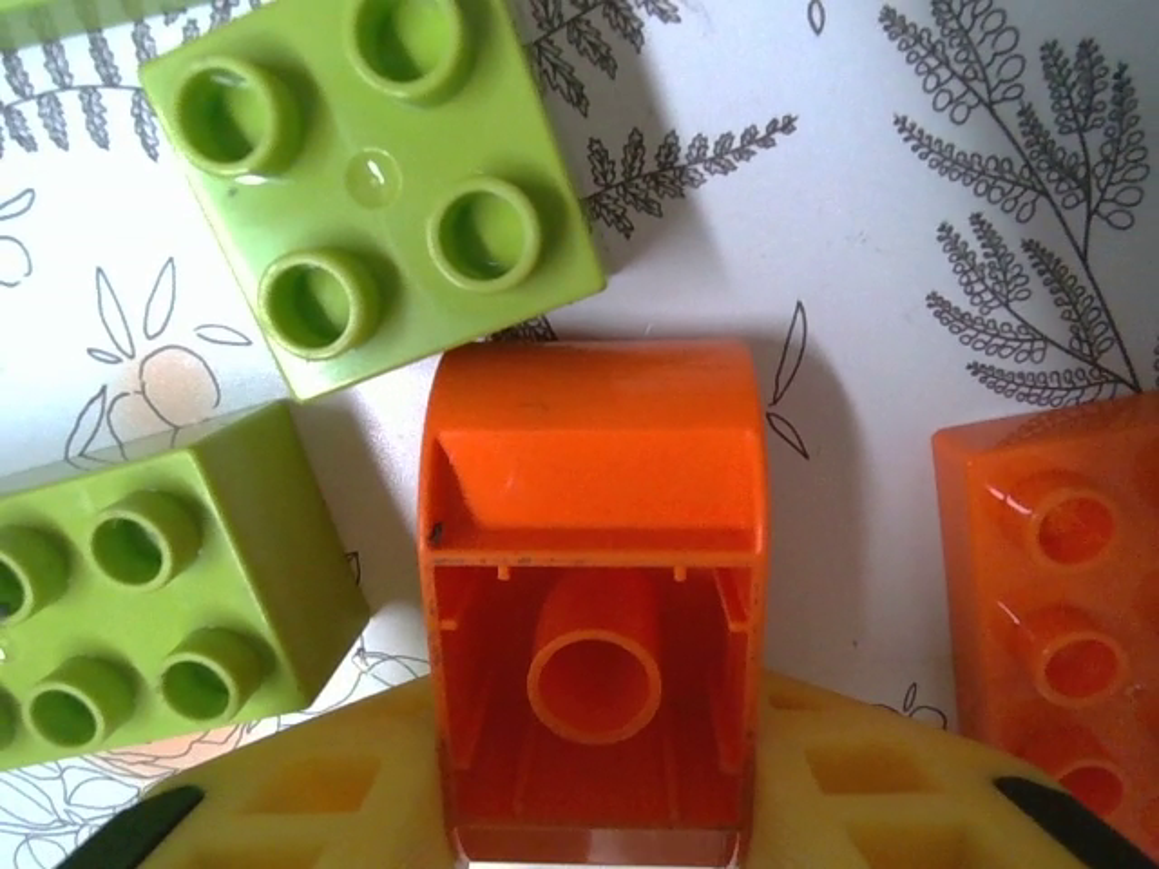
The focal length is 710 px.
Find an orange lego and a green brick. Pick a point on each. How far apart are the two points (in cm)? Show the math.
Orange lego: at (593, 484), depth ≈ 6.7 cm
Green brick: at (381, 180), depth ≈ 5.9 cm
Gap across the image ≈ 3.2 cm
Depth gap = 6.7 - 5.9 = 0.8 cm
Total distance = sqrt(gap across the image^2 + depth gap^2) = sqrt(3.2^2 + 0.8^2) = 3.3 cm
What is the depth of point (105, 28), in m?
0.076
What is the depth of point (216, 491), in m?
0.071
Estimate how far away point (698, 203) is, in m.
0.076
